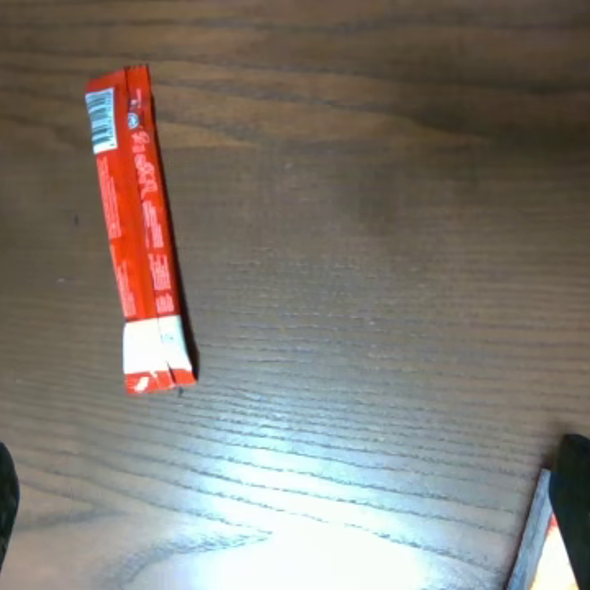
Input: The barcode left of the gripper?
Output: Yes
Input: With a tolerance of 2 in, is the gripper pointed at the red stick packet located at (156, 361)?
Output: No
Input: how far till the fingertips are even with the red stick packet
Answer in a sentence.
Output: Measured along the approach axis, the fingertips are short of the red stick packet by 5.7 in.
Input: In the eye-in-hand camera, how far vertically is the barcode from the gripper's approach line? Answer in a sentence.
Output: In the gripper's frame, the barcode's up/down displacement from the approach line is 1.9 in up.
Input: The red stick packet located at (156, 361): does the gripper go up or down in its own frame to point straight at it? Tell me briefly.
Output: You'd move down.
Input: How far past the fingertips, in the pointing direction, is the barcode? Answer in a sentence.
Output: Moving straight along its axis, the tool tip reaches the level of the barcode after 8.0 in.
